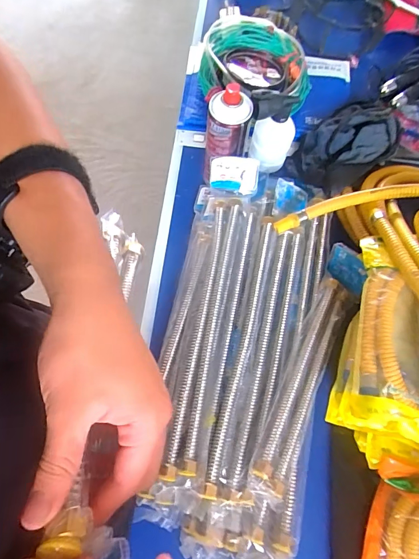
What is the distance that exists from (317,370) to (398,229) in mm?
231

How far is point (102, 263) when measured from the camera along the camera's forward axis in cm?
21.3

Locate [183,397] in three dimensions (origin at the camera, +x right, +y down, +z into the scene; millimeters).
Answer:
(-34, 154, 479)

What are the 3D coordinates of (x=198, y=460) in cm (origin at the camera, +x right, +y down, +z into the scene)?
(-1.4, 22.0, 44.4)

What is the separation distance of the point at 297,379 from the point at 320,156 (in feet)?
1.27

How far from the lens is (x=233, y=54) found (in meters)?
0.71

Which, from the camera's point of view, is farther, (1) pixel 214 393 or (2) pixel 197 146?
(2) pixel 197 146

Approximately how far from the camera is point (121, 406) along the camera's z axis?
0.20 m

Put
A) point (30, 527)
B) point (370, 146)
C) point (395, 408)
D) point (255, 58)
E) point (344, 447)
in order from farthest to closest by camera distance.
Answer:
point (255, 58), point (370, 146), point (344, 447), point (395, 408), point (30, 527)

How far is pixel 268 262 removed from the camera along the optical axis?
0.56 metres

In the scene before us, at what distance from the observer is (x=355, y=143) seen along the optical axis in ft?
2.07

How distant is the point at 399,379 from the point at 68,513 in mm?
367

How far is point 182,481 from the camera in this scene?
43.5 cm

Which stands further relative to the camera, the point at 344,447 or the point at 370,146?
the point at 370,146

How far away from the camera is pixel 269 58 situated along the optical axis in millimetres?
708

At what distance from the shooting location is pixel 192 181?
0.67 meters

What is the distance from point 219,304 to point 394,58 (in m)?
0.75

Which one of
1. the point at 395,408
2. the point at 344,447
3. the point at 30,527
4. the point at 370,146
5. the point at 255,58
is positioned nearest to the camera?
the point at 30,527

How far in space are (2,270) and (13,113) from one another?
0.11m

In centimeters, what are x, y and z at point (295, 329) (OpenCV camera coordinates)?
(12.6, 7.4, 53.8)

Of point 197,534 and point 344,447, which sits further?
point 344,447

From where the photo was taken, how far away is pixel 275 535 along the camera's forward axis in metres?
0.43

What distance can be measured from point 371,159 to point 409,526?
0.54 metres
